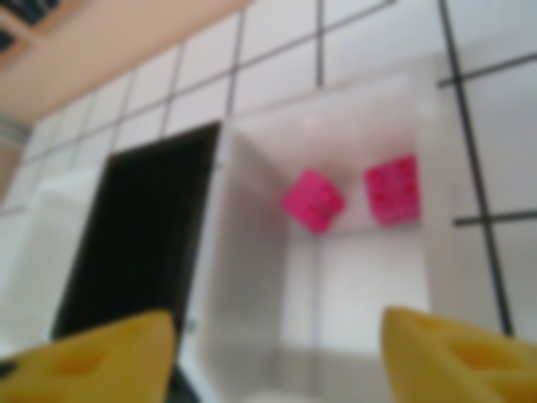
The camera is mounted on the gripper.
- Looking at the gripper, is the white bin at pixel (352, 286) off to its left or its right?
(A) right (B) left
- A
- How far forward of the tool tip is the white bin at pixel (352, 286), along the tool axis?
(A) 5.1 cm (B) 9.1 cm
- B
